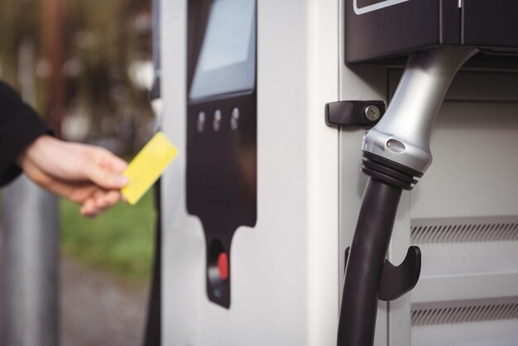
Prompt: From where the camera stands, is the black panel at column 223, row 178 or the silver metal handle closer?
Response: The silver metal handle.

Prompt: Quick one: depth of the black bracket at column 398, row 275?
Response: 1.06 m.

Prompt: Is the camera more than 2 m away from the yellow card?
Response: No.

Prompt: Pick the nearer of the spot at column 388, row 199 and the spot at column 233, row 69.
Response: The spot at column 388, row 199.

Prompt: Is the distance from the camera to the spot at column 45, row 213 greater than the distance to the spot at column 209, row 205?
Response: Yes.

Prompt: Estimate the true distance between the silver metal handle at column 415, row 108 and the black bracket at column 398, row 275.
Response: 0.16 m.

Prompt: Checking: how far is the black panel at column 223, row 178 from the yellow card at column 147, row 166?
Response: 0.10 m.

